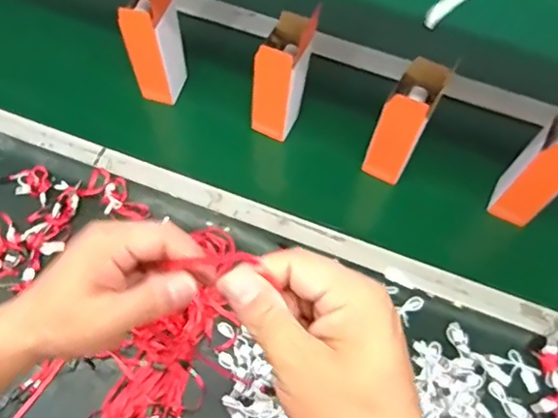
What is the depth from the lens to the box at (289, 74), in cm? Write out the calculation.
Opposite edges: (291, 12), (265, 136)
Actual span across the line of sight ≈ 18.3 cm
Span in the image = sqrt((291 - 265)^2 + (136 - 12)^2) = 127 px
Focal length ≈ 570 px
Depth = focal length * actual span / span in the image = 570 * 18.3 / 127 = 82.1 cm
